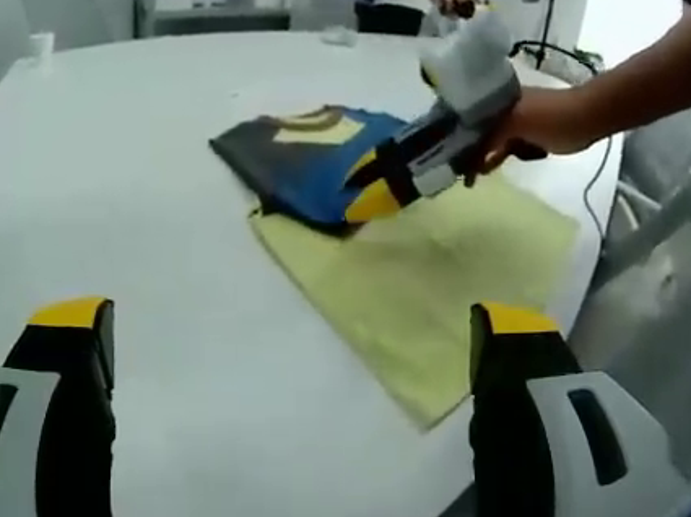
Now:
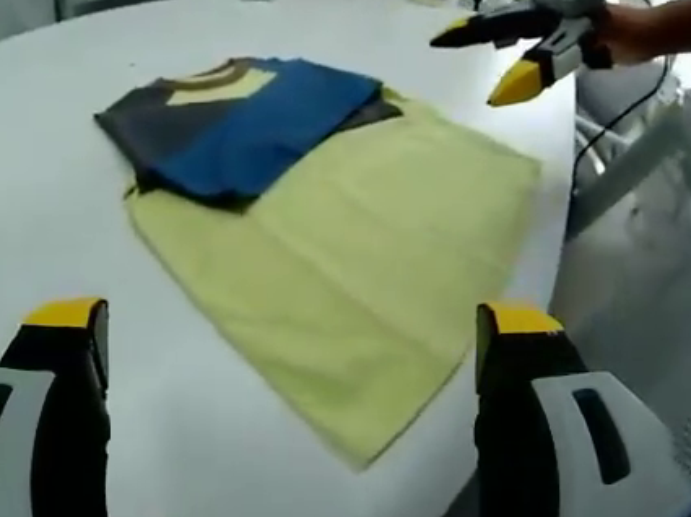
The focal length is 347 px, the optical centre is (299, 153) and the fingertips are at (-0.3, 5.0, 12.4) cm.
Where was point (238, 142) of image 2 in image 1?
[339, 181]
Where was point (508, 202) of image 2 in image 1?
[549, 251]
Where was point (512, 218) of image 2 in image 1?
[551, 265]
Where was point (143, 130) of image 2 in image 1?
[260, 161]
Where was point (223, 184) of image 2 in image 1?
[332, 214]
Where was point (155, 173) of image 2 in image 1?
[275, 199]
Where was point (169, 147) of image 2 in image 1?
[284, 178]
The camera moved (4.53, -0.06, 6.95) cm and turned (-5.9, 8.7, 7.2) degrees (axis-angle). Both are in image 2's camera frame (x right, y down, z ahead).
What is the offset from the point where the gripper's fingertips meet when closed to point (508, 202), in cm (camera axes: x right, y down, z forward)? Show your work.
In image 1: (549, 251)
Lens distortion: too large to triangulate
Depth ≈ 27.8 cm
Right of the camera ≈ 19.5 cm
Down from the camera ≈ 4.5 cm
From the fingertips = (right, down, depth) − fingertips = (19.5, 4.5, 27.8) − (-0.3, 5.0, 12.4) = (19.8, -0.5, 15.4) cm
Between the fingers? no
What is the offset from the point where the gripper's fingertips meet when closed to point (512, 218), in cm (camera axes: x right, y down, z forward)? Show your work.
In image 1: (551, 265)
Lens distortion: too large to triangulate
Depth ≈ 26.1 cm
Right of the camera ≈ 19.0 cm
Down from the camera ≈ 5.7 cm
From the fingertips = (right, down, depth) − fingertips = (19.0, 5.7, 26.1) − (-0.3, 5.0, 12.4) = (19.3, 0.7, 13.7) cm
Between the fingers? no
